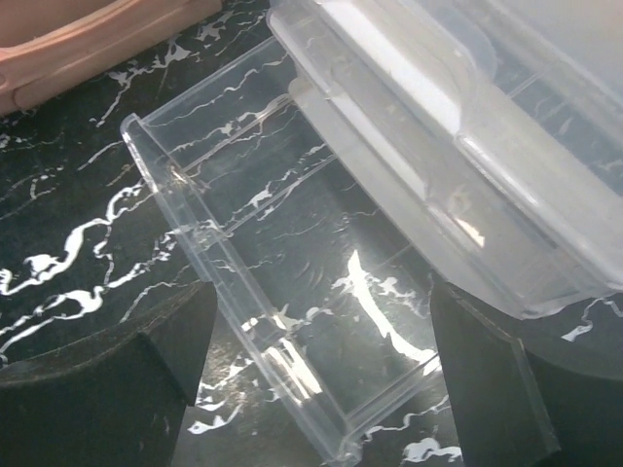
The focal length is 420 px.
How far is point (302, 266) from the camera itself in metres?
0.285

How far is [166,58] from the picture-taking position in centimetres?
35.5

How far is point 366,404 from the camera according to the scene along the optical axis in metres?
0.253

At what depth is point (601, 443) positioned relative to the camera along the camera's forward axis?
57 millimetres

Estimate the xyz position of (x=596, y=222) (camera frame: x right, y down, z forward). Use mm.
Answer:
(94, -4, 134)

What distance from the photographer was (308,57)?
252mm

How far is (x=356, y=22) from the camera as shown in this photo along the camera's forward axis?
0.175 metres

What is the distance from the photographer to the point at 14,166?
0.339 metres

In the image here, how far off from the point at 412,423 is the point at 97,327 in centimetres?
21.4

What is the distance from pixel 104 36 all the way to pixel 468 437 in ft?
1.027

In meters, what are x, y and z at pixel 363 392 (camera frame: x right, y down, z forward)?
(0.032, 0.097, 0.255)

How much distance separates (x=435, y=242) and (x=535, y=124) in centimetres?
14.3

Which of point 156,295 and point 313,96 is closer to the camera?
point 156,295

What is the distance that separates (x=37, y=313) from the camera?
29.7 cm

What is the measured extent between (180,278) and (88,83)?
7.62 inches

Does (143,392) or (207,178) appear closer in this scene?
(143,392)

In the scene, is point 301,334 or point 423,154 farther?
point 301,334
